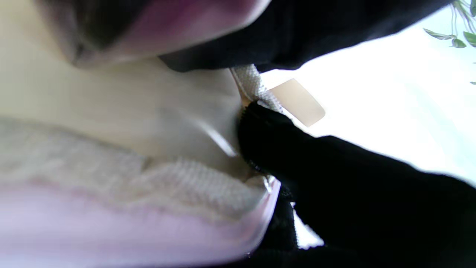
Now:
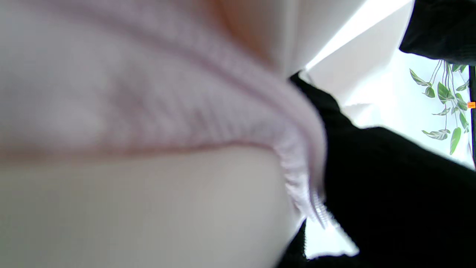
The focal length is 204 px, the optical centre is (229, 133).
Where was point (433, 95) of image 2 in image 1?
[463, 45]
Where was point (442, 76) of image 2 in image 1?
[464, 24]
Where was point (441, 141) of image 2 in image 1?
out of view
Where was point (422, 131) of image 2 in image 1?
[472, 84]
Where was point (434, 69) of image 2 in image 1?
[450, 20]
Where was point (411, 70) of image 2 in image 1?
[426, 29]
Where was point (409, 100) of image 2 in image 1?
[440, 57]
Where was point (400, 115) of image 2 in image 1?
[437, 75]
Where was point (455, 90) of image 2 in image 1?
out of view
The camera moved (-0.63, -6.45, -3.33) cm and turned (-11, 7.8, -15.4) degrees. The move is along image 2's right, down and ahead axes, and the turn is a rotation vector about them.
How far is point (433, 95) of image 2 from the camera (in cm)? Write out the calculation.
In image 1: (463, 45)
Lens distortion: too large to triangulate
Depth by eye ~ 68.0 cm
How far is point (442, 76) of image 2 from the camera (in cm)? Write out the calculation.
In image 1: (464, 24)
Lens distortion: too large to triangulate
Depth by eye ~ 70.4 cm
